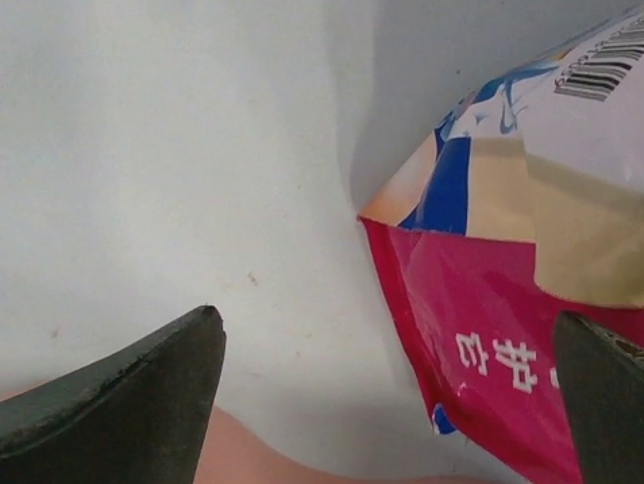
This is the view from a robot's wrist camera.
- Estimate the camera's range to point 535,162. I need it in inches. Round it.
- Its depth is about 5 in.
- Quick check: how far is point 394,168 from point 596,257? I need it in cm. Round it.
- Straight line: 12 cm.
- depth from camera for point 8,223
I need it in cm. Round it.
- Roughly 22 cm.
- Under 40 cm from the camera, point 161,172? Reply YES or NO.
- YES
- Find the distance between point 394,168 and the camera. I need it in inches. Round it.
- Around 9 in.
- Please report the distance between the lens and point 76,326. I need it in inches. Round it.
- I'd estimate 9 in.
